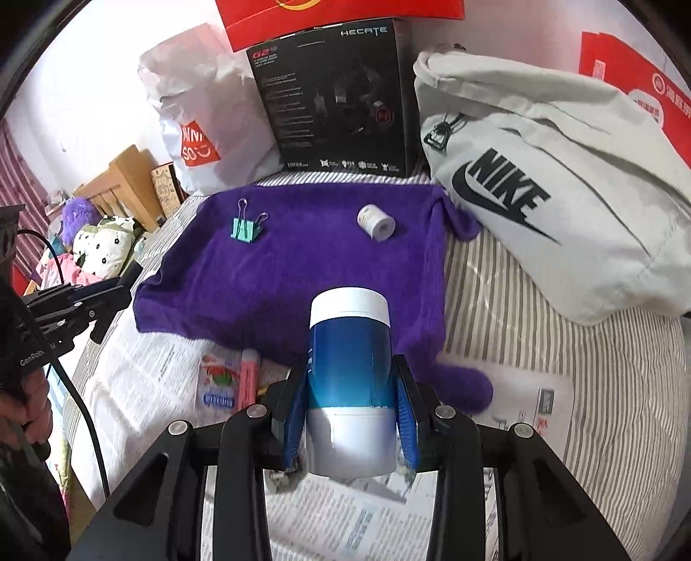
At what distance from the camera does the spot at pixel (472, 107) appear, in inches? 8.4 inches
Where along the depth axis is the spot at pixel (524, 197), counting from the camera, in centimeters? 18.6 centimeters
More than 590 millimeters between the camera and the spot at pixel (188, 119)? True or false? false
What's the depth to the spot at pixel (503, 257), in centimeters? 25.2 centimeters
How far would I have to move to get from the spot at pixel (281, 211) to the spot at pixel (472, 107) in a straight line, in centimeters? 27.5 centimeters
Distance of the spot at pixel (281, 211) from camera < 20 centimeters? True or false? false
